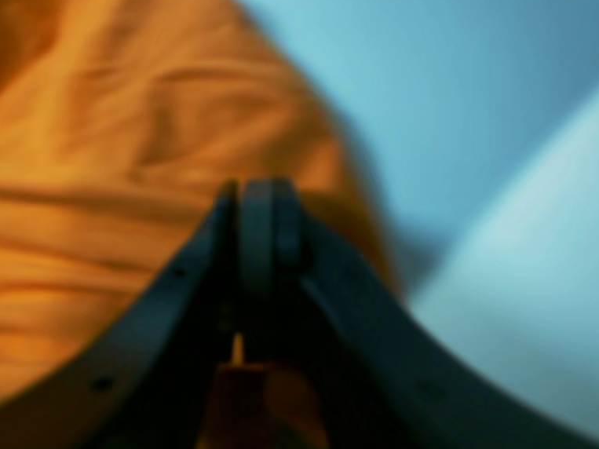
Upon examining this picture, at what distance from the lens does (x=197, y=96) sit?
125 millimetres

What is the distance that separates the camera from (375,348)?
6.5 cm

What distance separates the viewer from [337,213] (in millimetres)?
119

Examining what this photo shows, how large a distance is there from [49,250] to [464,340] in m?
0.124

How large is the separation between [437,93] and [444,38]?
1.6 cm

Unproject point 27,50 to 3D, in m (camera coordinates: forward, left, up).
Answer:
(0.135, 0.090, 0.057)

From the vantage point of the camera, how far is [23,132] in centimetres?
12.9

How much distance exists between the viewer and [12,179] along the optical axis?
0.410ft

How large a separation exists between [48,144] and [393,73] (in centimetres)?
10.6

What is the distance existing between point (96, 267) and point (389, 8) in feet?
0.380

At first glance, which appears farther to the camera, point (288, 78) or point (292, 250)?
point (288, 78)

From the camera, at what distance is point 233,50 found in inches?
4.97

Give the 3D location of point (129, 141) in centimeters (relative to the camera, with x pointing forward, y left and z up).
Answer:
(12.4, 5.0, 2.4)

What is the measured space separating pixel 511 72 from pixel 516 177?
3.0cm

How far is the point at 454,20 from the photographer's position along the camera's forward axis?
0.427ft

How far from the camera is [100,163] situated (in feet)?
0.406

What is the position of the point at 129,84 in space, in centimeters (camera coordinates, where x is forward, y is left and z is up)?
(12.7, 5.1, 4.2)

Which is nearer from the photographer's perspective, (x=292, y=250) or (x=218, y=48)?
(x=292, y=250)

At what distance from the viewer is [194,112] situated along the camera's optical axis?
4.92 inches

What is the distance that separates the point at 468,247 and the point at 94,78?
0.122 m
